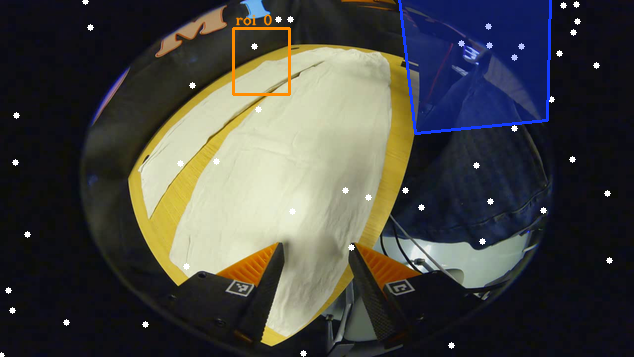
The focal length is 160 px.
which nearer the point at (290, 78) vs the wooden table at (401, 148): The wooden table at (401, 148)
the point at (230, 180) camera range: 18.9 cm
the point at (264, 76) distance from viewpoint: 33.1 cm
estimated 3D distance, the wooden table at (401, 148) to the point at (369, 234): 13.7 cm
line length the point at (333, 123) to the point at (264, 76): 31.0 cm
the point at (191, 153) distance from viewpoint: 22.6 cm
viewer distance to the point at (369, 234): 15.2 cm
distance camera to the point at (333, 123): 21.7 cm
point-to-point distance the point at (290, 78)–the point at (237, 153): 27.2 cm
